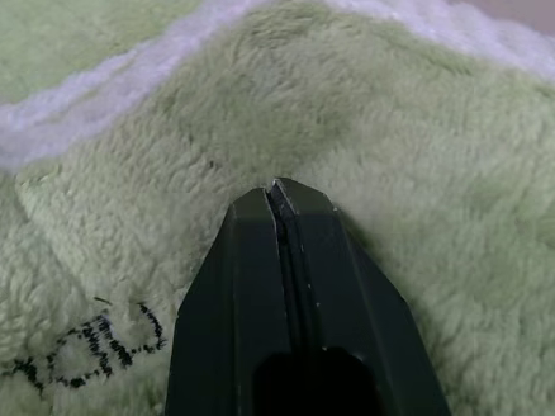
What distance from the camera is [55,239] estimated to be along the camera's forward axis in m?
0.085

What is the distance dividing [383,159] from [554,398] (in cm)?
4.7

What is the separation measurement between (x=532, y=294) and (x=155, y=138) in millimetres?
71

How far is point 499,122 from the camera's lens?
9.9 centimetres

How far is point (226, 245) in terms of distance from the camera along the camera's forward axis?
0.074 m

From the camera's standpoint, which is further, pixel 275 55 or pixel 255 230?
pixel 275 55

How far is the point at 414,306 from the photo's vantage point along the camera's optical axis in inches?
3.23

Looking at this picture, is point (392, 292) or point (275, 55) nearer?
point (392, 292)

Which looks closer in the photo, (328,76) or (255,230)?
(255,230)

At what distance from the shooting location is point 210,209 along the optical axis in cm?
9.3

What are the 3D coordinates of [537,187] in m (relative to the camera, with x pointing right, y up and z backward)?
(0.045, 0.004, -0.092)

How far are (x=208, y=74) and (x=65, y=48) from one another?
0.044m

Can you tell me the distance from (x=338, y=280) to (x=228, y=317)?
15 mm

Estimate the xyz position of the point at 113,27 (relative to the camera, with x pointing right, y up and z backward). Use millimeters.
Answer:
(-43, 48, -125)

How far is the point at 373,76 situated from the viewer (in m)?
0.108

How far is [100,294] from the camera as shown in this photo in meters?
0.081

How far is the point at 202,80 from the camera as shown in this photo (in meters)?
0.104

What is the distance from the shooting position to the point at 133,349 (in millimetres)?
78

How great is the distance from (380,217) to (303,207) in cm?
1.9

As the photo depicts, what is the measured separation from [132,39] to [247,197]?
0.061m

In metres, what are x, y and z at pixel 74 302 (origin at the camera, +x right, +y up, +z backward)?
(-0.033, -0.015, -0.080)
